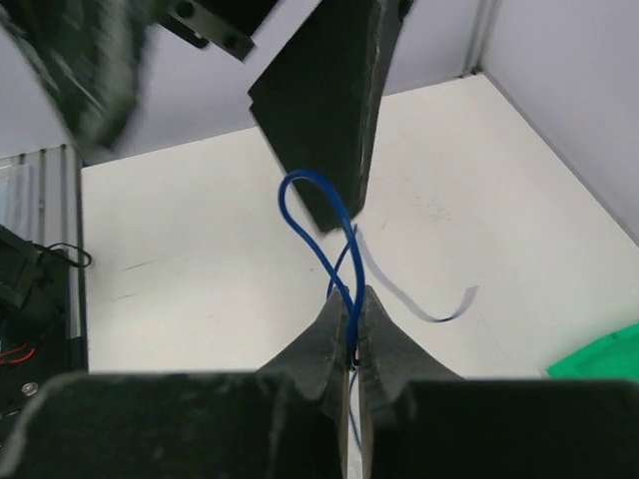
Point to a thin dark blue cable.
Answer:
[306, 222]

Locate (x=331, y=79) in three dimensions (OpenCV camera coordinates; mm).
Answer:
(5, -59, 160)

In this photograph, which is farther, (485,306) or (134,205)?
(134,205)

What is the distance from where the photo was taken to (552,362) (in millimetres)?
475

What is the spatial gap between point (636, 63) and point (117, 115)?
24.78 inches

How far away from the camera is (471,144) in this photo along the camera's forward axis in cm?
68.4

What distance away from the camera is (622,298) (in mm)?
512

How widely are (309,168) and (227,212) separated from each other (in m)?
0.49

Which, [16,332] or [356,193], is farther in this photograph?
[16,332]

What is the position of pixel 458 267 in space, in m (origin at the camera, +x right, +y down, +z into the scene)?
(0.184, 0.037, 0.554)

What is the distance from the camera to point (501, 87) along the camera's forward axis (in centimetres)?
77.0

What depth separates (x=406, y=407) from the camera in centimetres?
3.4

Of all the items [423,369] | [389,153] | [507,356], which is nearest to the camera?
[423,369]

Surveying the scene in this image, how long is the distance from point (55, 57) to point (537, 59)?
2.418 ft

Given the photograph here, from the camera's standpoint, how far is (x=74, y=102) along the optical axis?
0.367 ft

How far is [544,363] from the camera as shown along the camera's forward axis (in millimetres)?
475

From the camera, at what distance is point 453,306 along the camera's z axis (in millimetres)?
524

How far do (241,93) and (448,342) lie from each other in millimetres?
525
